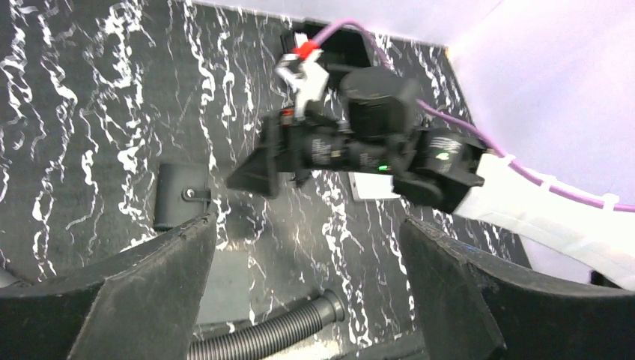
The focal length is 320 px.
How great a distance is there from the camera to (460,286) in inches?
3.59

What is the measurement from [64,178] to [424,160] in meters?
0.48

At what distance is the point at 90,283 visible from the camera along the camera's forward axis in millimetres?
71

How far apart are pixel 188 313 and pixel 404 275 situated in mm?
572

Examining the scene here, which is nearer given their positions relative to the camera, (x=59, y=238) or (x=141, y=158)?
(x=59, y=238)

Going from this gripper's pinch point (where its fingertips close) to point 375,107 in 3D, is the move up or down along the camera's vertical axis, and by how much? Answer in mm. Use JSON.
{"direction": "up", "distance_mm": 88}

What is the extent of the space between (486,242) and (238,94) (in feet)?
2.11

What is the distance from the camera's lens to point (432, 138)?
0.34m

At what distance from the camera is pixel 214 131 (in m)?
0.57

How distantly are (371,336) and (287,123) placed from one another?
40.5 cm

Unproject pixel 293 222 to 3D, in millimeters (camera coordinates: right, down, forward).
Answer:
(-31, 69, 572)

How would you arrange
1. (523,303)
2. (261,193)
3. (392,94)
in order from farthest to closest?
(261,193) → (392,94) → (523,303)

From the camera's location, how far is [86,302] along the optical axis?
0.07 metres

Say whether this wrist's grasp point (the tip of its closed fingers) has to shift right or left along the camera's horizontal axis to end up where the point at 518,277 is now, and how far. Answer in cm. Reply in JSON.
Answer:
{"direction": "right", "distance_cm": 5.3}

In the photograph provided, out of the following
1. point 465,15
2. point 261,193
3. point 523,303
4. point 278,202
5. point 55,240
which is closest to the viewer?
point 523,303

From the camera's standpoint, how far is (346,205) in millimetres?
630

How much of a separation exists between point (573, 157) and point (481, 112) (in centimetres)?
26.5

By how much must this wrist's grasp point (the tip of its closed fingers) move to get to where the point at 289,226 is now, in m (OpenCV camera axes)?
(-0.036, 0.057, 0.417)

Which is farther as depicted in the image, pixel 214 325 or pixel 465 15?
pixel 465 15

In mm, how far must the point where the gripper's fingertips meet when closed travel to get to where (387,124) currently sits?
198

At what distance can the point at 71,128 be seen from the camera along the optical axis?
0.48 metres

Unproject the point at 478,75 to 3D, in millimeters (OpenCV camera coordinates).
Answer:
(475, -307, 915)

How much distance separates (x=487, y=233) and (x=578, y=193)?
498 millimetres

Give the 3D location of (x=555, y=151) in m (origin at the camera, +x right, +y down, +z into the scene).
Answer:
(0.569, -0.073, 0.747)

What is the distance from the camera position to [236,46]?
0.66m

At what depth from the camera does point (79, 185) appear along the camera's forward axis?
45.7cm

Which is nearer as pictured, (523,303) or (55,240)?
(523,303)
